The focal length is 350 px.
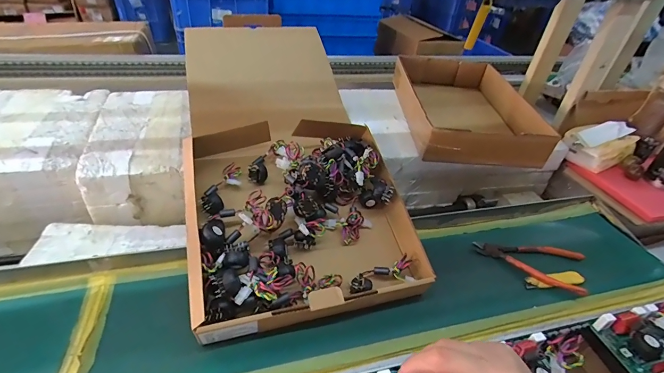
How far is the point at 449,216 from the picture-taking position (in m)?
0.585

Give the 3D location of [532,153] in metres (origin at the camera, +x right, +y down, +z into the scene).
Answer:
(0.371, -0.062, 0.640)

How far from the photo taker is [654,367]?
1.357ft

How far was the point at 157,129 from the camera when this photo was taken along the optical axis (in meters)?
0.613

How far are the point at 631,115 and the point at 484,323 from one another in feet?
2.555

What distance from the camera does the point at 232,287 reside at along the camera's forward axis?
386 millimetres

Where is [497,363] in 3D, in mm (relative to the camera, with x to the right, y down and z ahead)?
(114, 122, 239)

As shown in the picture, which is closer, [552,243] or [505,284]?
[505,284]

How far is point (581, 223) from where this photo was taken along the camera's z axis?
1.965ft

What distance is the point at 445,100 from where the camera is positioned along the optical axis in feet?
2.880

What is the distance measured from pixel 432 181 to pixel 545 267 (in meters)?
0.265

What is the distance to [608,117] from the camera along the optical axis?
0.850 metres

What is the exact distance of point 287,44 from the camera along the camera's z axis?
0.706 meters

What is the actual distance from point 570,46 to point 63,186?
2.519 metres

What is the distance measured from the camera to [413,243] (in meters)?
0.473

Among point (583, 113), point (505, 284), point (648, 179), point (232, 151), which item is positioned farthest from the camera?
point (583, 113)

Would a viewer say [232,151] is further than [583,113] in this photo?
No

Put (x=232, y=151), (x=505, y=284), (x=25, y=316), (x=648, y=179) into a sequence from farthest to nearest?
(x=648, y=179), (x=232, y=151), (x=505, y=284), (x=25, y=316)

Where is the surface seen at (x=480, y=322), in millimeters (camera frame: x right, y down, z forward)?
(184, 170, 430)

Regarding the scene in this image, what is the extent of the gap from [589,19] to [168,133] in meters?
2.450

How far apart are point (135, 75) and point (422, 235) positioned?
105.1cm

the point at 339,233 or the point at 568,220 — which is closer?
the point at 339,233

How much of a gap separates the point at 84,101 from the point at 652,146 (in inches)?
46.99
